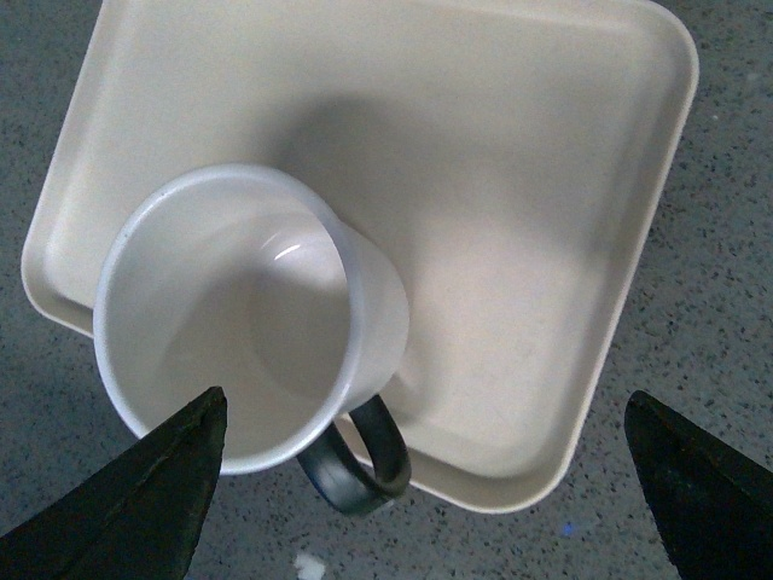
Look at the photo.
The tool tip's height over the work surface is 11.3 cm.
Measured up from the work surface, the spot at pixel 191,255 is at 6.5 cm.
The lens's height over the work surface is 21.4 cm.
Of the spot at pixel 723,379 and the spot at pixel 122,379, the spot at pixel 723,379 is lower.
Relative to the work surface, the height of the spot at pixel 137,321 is 8.1 cm.
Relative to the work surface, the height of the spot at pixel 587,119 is 0.0 cm.
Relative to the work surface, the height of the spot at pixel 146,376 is 8.0 cm.
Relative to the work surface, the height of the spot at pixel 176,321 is 6.3 cm.
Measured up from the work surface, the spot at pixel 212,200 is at 7.4 cm.
